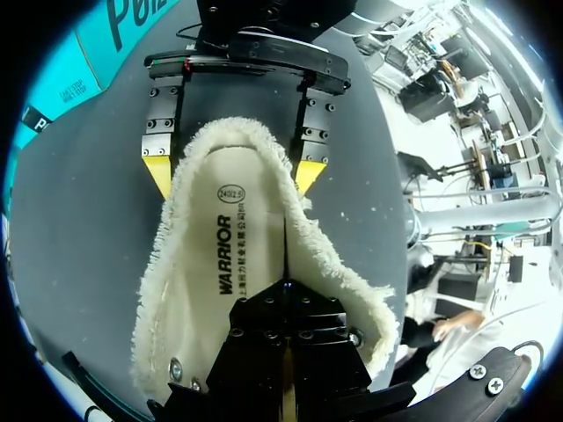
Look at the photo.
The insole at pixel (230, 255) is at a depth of 11cm.
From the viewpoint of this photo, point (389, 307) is 19cm away.
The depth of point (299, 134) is 11cm.
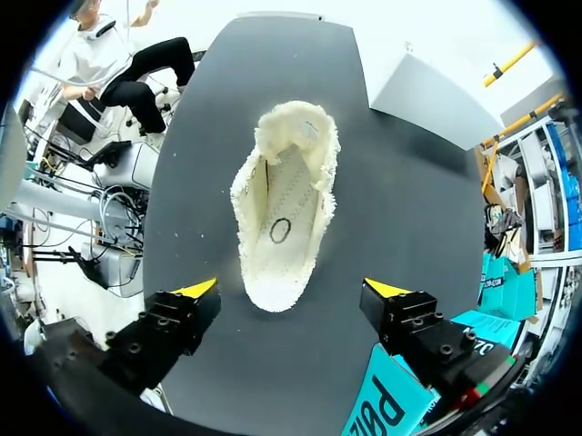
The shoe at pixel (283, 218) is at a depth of 23cm.
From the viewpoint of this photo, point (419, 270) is 25cm away.
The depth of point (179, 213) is 23cm.
